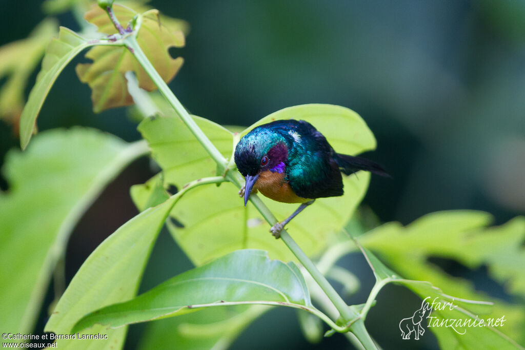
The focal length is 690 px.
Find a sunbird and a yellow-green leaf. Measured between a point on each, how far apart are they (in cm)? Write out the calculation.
Sunbird: at (293, 165), depth ≈ 34.2 cm
Yellow-green leaf: at (224, 205), depth ≈ 32.2 cm
Gap across the image ≈ 3.8 cm
Depth gap = 34.2 - 32.2 = 2.0 cm
Distance = √(gap across the image² + depth gap²) = √(3.8² + 2.0²) = 4.3 cm
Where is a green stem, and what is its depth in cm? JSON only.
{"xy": [237, 180], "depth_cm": 28.0}
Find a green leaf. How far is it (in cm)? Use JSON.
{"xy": [211, 291], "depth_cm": 27.3}
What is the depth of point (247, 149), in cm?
31.6
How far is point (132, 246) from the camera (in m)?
0.277
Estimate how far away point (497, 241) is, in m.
0.410
